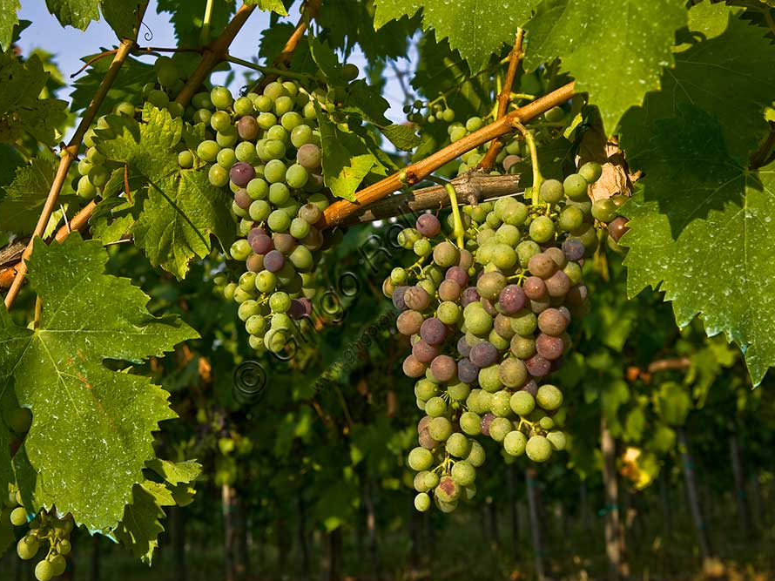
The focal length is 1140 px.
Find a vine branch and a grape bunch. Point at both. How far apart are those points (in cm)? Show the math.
Vine branch: at (442, 157), depth ≈ 60.9 cm
Grape bunch: at (490, 329), depth ≈ 59.8 cm
Gap across the image ≈ 9.5 cm
Depth gap = 60.9 - 59.8 = 1.1 cm
Straight-line distance = sqrt(gap across the image^2 + depth gap^2) = sqrt(9.5^2 + 1.1^2) = 9.6 cm
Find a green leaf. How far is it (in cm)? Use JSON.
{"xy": [43, 381], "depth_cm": 61.2}
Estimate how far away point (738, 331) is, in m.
0.559
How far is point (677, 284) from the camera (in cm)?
56.7
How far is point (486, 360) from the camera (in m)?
0.591
